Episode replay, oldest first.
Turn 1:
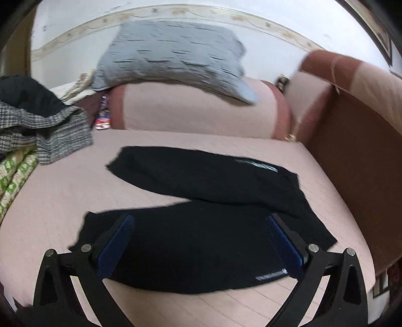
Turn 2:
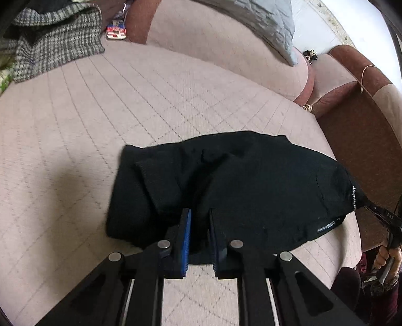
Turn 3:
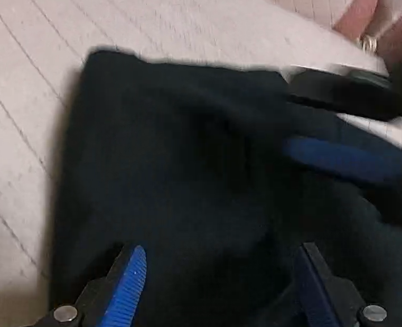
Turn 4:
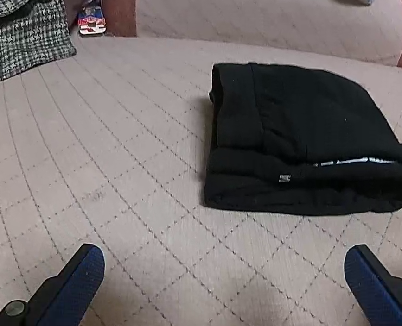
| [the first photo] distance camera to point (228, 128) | 23 inches |
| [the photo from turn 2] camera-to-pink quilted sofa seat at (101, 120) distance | 7 inches |
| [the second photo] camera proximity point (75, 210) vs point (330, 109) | point (75, 210) |
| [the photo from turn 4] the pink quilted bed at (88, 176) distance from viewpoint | 10 inches |
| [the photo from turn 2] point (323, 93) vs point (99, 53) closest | point (99, 53) |
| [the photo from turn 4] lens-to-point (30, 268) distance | 7 inches |
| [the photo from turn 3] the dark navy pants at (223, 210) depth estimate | 7 inches |
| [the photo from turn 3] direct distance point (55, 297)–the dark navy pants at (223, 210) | 4 inches |
